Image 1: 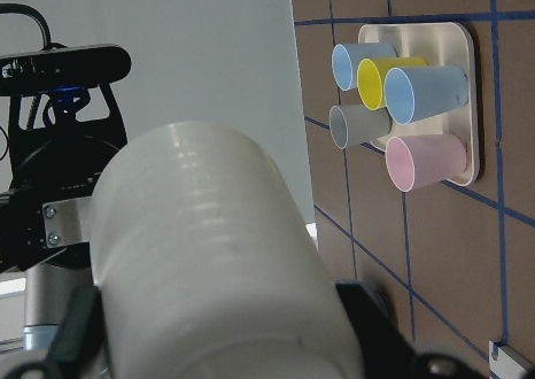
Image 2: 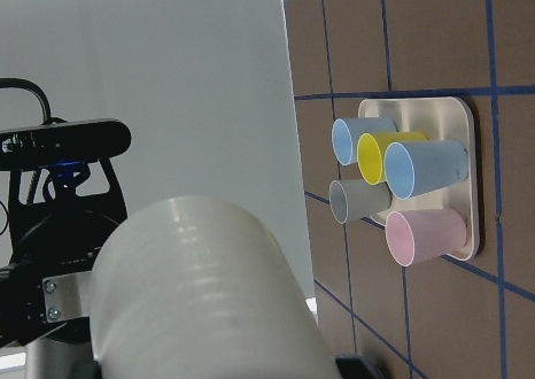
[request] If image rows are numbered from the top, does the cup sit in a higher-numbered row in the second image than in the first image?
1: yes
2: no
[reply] 1
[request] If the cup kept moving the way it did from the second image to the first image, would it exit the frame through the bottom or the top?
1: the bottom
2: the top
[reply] 2
